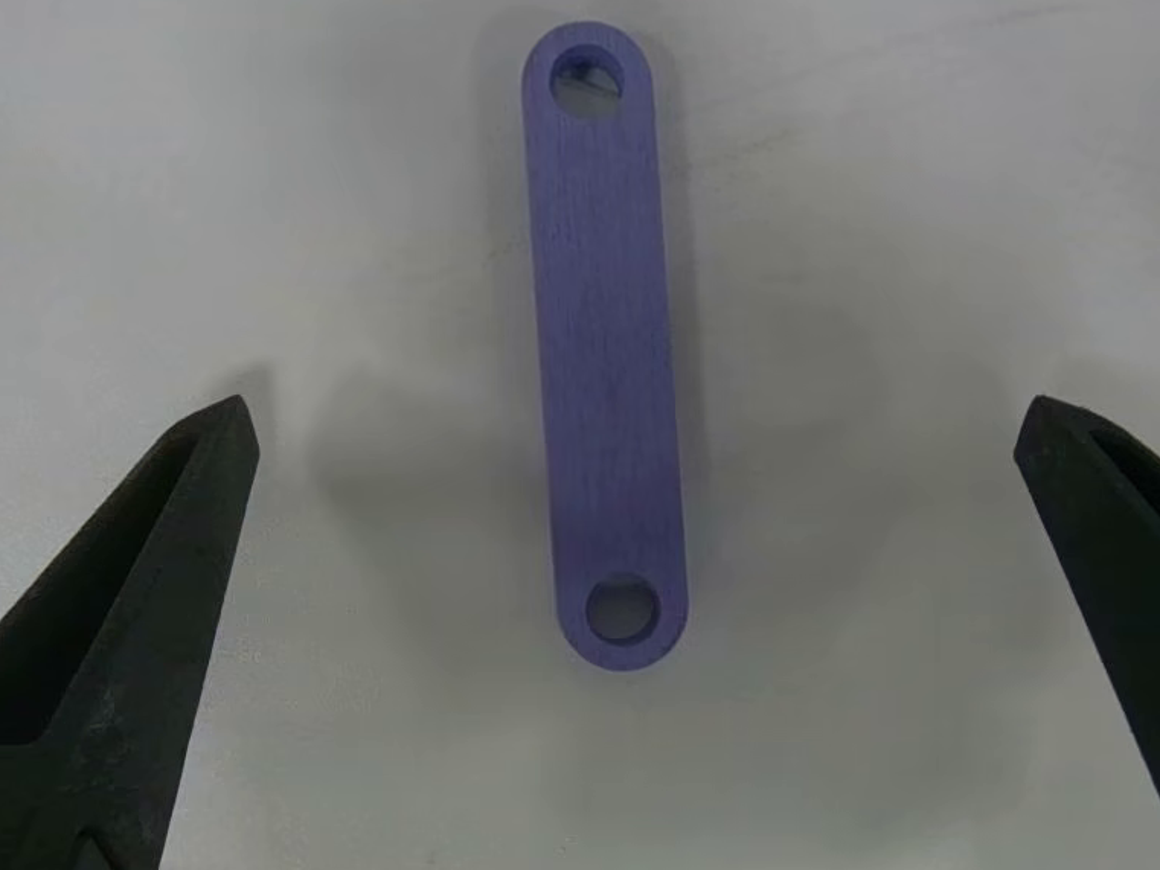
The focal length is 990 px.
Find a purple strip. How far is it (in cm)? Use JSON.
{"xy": [602, 343], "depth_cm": 13.2}
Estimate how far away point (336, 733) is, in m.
0.137
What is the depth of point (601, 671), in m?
0.139
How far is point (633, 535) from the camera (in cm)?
13.2
